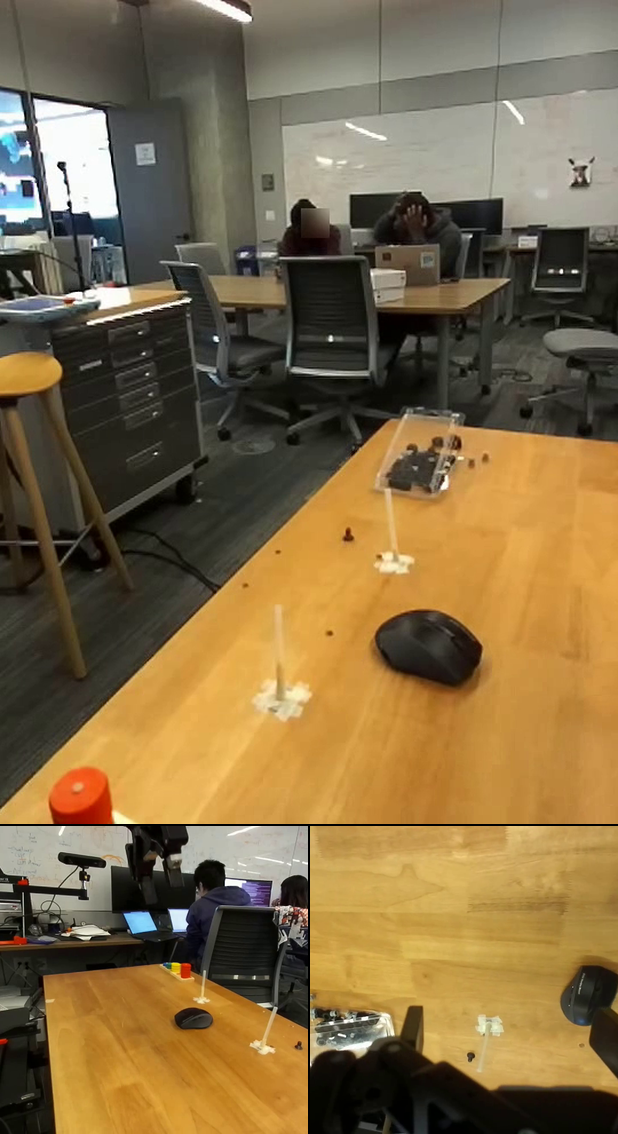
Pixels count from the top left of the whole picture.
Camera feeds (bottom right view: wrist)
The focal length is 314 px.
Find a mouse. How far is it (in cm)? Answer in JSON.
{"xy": [586, 993], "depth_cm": 43.8}
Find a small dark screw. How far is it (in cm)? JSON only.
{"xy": [470, 1056], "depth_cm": 59.0}
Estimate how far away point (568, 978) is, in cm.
46.8
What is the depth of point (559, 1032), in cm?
52.2
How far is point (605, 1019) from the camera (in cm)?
14.7
